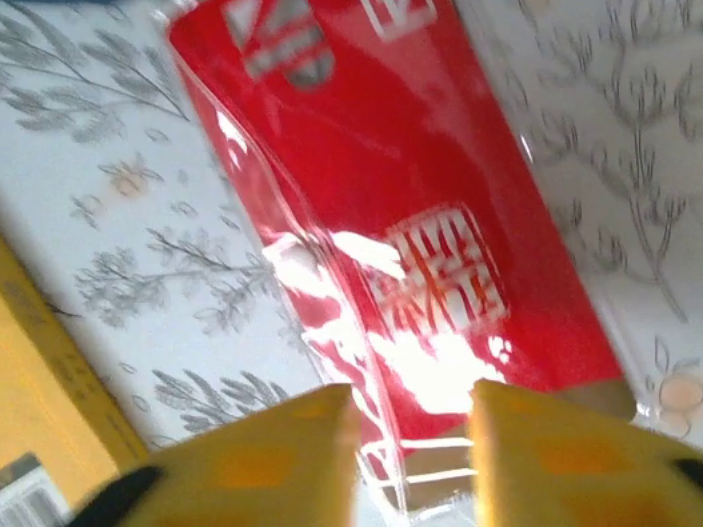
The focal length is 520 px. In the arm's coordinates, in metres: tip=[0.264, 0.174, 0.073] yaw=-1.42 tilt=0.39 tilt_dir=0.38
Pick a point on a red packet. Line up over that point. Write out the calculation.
Red packet: at (391, 192)
Spot straight below the gripper: (430, 320)
Error right in the image: about -0.010 m
Error up in the image: about 0.037 m
Image right, in the arm's axes = (cos(yaw), sin(yaw)) = (cos(-1.42), sin(-1.42)) = (0.150, -0.989)
Image up, in the arm's axes = (-sin(yaw), cos(yaw)) = (0.989, 0.150)
Move = error right * image right + error up * image up = -0.010 * (0.150, -0.989) + 0.037 * (0.989, 0.150) = (0.035, 0.015) m
Goal = tip + move = (0.264, 0.174) + (0.035, 0.015) = (0.299, 0.189) m
Distance to move = sqrt(0.035^2 + 0.015^2) = 0.038 m
Lined up before moving (within 0.02 m)? 0.038 >= 0.02, so no
